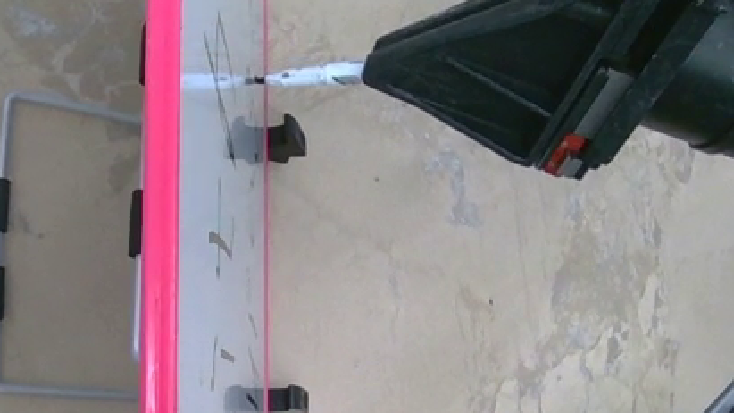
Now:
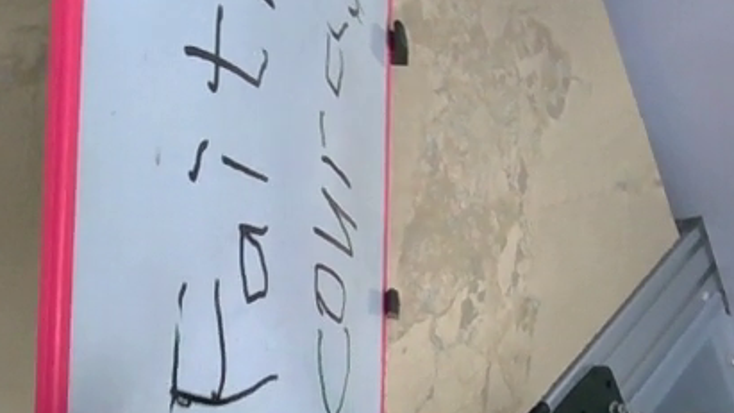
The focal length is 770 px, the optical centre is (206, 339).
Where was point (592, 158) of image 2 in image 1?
[720, 218]
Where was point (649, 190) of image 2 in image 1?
out of view
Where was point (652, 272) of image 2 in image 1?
out of view
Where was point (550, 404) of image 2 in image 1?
out of view
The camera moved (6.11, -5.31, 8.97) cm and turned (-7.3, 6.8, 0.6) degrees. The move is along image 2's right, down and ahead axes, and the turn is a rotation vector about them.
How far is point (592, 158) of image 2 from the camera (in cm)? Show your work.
Match in image 1: (720, 218)
Lens distortion: small
With the camera's turn undone = (720, 218) rotated by (7.3, -6.8, -0.6) degrees = (607, 122)
Shift in y = 122 - 158 = -36 px
Pixels from centre = 122 - 339 = -217 px
Depth = (focal length * move down - pixels from centre * move ahead) / shift = (770 * (-5.31) - (-217) * 8.97) / (-36) = (-4088.7 - (-1946.49)) / (-36) = -2142.21 / (-36) = 59.5 cm
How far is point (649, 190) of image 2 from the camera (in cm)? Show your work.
Match in image 1: out of view, so can't triangulate
Depth ~ 64.0 cm
